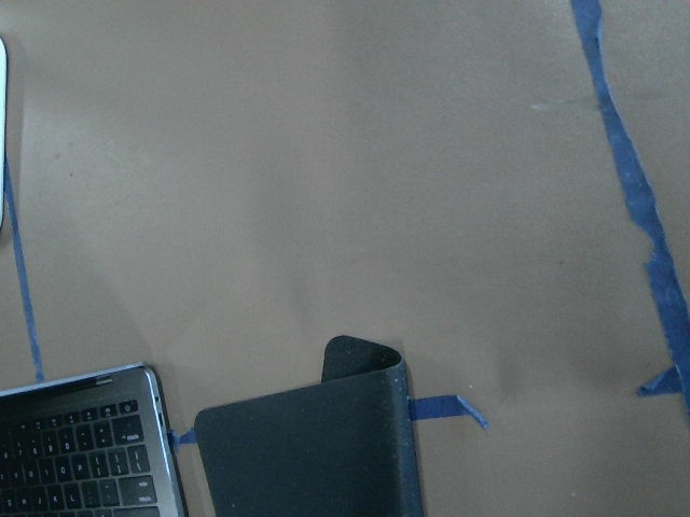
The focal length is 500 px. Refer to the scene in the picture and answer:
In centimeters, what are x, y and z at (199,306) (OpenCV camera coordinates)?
(-8.7, 3.0, 29.7)

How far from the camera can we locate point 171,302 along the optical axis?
307 millimetres

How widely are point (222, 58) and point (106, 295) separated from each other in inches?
6.79

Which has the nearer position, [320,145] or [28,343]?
[320,145]

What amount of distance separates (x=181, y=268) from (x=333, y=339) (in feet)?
0.363

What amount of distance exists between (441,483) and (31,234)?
0.333 metres

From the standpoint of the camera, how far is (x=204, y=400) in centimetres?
29.5

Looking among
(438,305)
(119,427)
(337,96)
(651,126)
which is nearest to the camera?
(651,126)

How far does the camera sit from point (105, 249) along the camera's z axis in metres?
0.333

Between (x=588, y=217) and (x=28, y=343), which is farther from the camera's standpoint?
(x=28, y=343)

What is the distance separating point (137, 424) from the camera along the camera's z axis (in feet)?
1.006

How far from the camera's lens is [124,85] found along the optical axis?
0.324m

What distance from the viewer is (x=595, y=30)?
0.201 metres

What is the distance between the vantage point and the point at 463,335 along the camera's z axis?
0.226 meters

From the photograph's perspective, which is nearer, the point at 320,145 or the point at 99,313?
the point at 320,145

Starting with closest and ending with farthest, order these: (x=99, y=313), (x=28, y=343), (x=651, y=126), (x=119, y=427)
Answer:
(x=651, y=126)
(x=119, y=427)
(x=99, y=313)
(x=28, y=343)

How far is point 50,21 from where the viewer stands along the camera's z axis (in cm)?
35.8

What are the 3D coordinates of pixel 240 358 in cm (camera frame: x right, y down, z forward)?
(-6.0, 5.8, 28.3)

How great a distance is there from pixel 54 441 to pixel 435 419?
0.894ft

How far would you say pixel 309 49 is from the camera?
26.1 cm

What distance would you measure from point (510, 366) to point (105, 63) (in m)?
0.314

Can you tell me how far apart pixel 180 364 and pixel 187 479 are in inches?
2.75

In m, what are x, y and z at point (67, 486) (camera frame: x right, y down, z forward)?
(-0.190, 0.156, 0.338)
